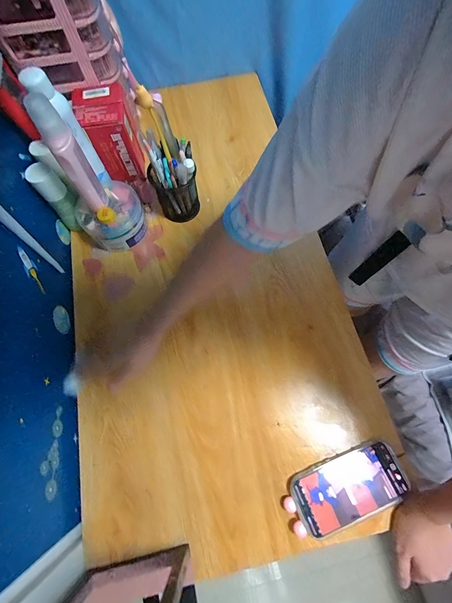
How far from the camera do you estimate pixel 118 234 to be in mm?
520

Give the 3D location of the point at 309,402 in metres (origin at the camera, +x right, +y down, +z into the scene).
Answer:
(0.142, 0.171, 0.458)

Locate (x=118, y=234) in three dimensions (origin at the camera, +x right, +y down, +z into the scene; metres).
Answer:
(-0.207, -0.129, 0.522)

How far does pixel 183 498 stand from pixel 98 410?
0.196 meters

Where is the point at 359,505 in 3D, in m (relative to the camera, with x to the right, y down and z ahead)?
(0.198, 0.301, 0.399)

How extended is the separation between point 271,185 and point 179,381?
346 mm

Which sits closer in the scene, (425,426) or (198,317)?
(198,317)

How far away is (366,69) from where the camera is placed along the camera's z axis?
0.169 m

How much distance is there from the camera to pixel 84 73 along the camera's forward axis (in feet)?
1.719

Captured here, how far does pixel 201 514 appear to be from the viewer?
1.344 feet

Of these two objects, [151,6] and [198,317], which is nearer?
[198,317]

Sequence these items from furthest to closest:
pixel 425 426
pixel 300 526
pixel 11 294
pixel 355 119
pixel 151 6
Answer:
pixel 425 426, pixel 151 6, pixel 11 294, pixel 300 526, pixel 355 119

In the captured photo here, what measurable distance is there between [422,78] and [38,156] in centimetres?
57.1

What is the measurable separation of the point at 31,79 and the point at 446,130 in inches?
20.67

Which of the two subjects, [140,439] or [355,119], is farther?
[140,439]

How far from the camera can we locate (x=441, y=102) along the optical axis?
16.2 cm

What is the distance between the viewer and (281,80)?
0.732 m

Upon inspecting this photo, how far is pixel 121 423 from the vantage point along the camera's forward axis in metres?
0.451

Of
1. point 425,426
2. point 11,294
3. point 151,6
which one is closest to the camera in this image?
point 11,294

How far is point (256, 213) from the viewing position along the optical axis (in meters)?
0.297

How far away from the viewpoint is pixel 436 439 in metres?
0.732

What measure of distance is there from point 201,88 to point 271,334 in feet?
2.397

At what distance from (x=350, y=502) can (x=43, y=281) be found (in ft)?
2.019
